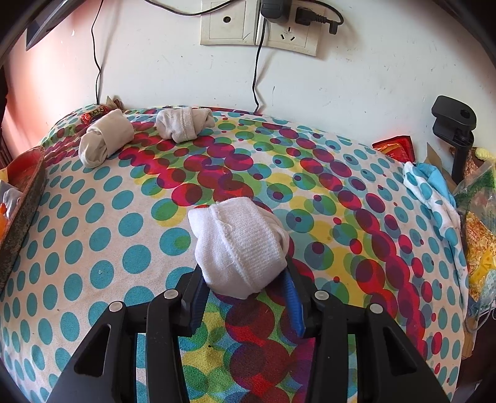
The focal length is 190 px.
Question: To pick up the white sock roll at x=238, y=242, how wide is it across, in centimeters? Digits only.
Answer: 4.7

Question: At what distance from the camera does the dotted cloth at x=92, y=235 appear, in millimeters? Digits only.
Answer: 125

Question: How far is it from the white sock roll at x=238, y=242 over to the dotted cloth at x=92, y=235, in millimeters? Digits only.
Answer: 136

